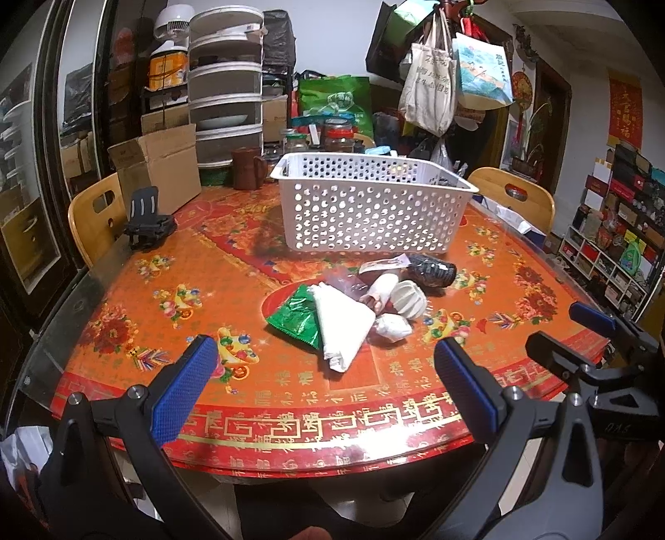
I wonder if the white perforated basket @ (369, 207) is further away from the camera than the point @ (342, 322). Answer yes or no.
yes
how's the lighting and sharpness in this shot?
it's bright indoor light and mostly sharp, with some glare on the shiny tabletop.
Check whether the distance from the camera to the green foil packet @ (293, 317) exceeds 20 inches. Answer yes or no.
no
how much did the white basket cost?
i can't tell the price from a photo.
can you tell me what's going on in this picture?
a robot's or hand-held grippers reach toward a round table with an orange-red patterned cover, where a white plastic basket sits behind a small pile of crumpled wrappers and other litter in a cluttered room.
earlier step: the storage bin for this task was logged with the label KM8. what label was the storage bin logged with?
it was KM8
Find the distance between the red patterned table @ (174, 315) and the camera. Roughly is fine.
11 inches, roughly.
